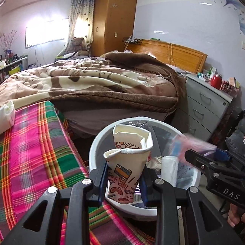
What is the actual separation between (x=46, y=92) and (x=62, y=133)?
0.373 m

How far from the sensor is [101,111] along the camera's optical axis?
0.510 m

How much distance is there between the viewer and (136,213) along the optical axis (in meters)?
0.130

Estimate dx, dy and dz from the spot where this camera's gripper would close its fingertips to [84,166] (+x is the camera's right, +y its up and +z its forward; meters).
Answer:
(-0.072, -0.041, 0.075)

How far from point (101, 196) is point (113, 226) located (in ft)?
0.346

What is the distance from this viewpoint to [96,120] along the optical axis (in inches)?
20.11

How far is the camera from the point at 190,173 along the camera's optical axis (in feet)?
0.690

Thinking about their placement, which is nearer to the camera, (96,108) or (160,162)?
(160,162)

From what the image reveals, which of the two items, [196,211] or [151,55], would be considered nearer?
[196,211]

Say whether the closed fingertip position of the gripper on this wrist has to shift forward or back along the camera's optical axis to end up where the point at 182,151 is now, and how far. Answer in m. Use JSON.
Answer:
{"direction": "forward", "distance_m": 0.023}

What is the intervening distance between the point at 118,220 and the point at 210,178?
133mm

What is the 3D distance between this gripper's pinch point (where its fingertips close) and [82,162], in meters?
0.124

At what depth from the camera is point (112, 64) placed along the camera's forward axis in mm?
1045

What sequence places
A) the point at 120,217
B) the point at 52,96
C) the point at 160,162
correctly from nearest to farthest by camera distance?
the point at 120,217
the point at 160,162
the point at 52,96

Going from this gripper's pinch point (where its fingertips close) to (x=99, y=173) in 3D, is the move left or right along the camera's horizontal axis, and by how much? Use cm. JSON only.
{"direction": "left", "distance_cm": 1.8}

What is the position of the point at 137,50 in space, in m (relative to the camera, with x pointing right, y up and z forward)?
(0.234, 1.156, 1.590)

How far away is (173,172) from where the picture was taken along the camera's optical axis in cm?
21.2

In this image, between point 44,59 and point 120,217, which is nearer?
point 120,217

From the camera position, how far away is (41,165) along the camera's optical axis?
0.559 ft

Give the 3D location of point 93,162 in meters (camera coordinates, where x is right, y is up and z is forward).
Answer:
(-0.051, -0.071, 0.193)

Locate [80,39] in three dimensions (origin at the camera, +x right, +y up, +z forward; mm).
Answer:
(-859, 1738, 1833)

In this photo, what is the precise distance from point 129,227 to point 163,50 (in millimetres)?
1609

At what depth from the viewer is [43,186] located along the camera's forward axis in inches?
5.59

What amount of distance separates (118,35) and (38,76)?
1.486 metres

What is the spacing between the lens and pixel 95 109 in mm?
492

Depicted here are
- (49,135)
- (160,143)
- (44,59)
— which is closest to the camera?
(49,135)

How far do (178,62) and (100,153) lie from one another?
1317mm
